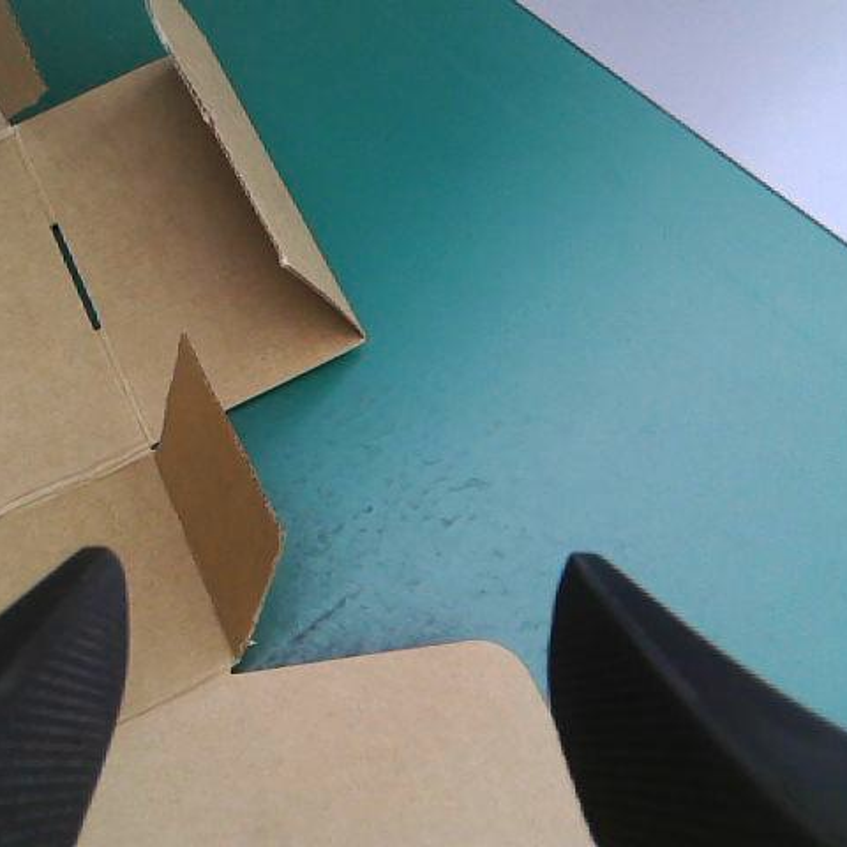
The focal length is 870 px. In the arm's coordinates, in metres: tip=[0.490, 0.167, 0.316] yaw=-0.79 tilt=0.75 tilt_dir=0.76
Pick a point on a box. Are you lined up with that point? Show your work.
Box: pixel (23, 316)
Going straight down, the gripper lands at: (315, 691)
Gap right in the picture ≈ -0.136 m
Gap up in the picture ≈ 0.159 m
Picture right, in the arm's axes = (cos(yaw), sin(yaw)) = (cos(-0.79), sin(-0.79)) = (0.704, -0.710)
Picture up, in the arm's axes = (-sin(yaw), cos(yaw)) = (0.710, 0.704)
Move = gap right * picture right + gap up * picture up = -0.136 * (0.704, -0.710) + 0.159 * (0.710, 0.704) = (0.017, 0.208) m
Goal = tip + move = (0.490, 0.167) + (0.017, 0.208) = (0.507, 0.375) m
Distance to move = sqrt(0.017^2 + 0.208^2) = 0.209 m
Lined up (within 0.02 m)? 0.209 >= 0.02, so no
